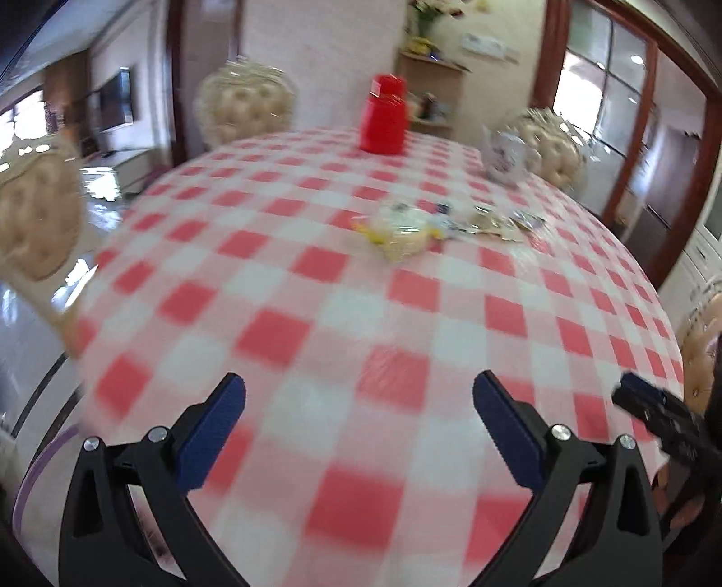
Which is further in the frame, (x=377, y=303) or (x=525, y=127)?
(x=525, y=127)

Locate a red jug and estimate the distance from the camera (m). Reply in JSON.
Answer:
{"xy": [382, 115], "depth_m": 0.620}

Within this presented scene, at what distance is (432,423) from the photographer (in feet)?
0.646

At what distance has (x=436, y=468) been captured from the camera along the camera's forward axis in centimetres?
17.1

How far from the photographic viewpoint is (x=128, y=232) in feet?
1.123

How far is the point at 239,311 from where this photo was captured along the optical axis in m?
0.257

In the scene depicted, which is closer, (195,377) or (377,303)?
(195,377)

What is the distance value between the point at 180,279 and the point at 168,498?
29.9 centimetres

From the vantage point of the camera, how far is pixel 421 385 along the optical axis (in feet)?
0.726

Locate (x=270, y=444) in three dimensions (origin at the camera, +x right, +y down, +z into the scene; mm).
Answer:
(-64, 105, 172)

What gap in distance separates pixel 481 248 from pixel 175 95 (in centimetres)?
273.1

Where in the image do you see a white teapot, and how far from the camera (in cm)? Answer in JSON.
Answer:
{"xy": [502, 156], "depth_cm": 60.9}

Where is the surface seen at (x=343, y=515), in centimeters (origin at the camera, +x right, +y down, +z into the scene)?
(-1.1, 14.3, 14.2)

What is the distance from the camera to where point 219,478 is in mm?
146

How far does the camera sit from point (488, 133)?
2.107 ft

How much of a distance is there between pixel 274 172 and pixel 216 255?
311 mm

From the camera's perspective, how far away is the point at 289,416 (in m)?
0.190

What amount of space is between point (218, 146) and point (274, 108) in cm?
35.0

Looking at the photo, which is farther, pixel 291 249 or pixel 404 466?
pixel 291 249
